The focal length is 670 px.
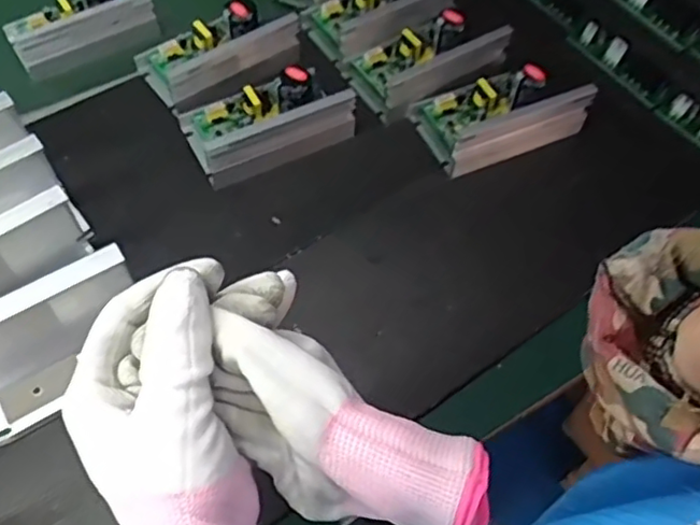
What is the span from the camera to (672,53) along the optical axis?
56.2cm

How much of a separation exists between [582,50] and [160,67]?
39.3 cm

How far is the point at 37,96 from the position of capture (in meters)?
0.624

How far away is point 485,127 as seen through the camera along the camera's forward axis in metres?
0.528

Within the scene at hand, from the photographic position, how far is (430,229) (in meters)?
0.529

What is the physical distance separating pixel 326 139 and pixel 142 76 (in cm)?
18.9

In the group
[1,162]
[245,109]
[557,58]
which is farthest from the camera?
[557,58]

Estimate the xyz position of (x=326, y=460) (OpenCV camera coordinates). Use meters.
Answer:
(-0.009, 0.078, 0.263)

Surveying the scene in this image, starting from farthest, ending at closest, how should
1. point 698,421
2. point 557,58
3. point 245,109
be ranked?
point 557,58, point 245,109, point 698,421

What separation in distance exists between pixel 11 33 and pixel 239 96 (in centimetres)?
26.1

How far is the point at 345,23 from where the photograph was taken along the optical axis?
1.997ft

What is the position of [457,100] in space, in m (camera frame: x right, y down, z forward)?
(0.092, -0.138, 0.573)

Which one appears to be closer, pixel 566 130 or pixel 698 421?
pixel 698 421

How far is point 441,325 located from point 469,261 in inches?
2.40

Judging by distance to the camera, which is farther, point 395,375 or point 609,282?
point 395,375

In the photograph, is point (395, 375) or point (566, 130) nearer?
point (395, 375)

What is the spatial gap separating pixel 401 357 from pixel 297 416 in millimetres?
229

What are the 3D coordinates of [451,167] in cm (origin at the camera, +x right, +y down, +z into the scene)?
(8.3, -7.8, 55.2)

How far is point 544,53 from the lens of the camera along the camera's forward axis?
0.612 metres

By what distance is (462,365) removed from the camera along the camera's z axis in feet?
1.587

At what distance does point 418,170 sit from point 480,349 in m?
0.156

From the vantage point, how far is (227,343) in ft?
0.850

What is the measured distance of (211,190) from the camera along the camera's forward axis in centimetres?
54.1
